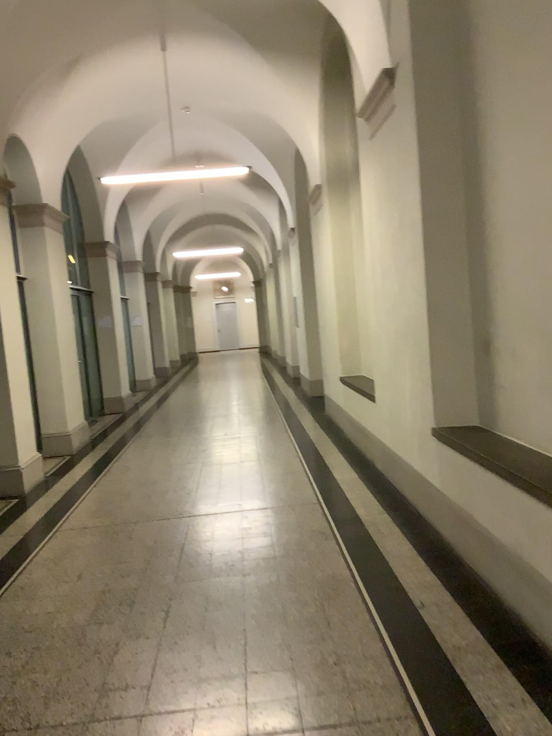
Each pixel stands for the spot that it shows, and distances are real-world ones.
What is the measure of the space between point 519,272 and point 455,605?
1.67m

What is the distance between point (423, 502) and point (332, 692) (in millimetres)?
2119

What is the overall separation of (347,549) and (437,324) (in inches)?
59.2

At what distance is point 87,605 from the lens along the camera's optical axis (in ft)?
11.1

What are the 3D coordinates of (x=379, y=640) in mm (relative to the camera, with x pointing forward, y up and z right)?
(2792, -1214, 462)

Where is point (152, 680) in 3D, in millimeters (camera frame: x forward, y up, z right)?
(2616, -1307, -519)

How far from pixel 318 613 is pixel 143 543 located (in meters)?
1.60

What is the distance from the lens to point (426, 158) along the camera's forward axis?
3.76 metres

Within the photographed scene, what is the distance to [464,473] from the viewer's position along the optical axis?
3.48m

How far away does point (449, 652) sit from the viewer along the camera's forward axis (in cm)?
264

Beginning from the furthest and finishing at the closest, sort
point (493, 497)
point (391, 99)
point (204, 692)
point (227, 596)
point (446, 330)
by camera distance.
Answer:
point (391, 99), point (446, 330), point (227, 596), point (493, 497), point (204, 692)

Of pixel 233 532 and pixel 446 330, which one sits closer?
pixel 446 330

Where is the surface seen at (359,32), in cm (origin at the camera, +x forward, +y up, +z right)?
(429, 232, 58)

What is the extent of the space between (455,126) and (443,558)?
2.55m

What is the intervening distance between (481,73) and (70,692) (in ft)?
11.8

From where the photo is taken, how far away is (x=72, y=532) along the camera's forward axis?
461cm

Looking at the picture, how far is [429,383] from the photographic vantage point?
394cm

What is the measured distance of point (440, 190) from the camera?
376cm

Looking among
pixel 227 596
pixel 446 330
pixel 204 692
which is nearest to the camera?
pixel 204 692

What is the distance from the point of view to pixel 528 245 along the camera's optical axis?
9.80 ft

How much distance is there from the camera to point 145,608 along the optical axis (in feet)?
10.8

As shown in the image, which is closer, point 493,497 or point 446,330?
point 493,497
